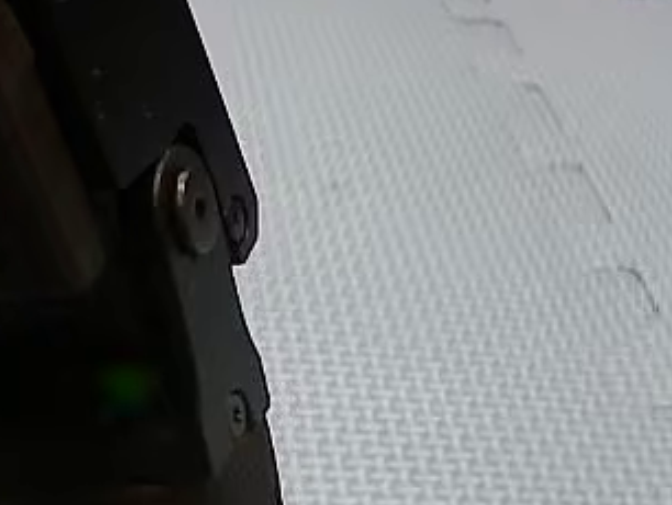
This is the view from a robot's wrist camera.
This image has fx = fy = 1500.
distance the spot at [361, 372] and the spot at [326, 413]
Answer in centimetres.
1.8 cm

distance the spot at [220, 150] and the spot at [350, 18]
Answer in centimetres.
36.6 cm

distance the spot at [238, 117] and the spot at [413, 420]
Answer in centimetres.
13.7 cm

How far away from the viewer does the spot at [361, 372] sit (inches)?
11.6 in

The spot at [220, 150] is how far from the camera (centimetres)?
12.0 cm

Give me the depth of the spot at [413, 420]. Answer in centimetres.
28.2 cm

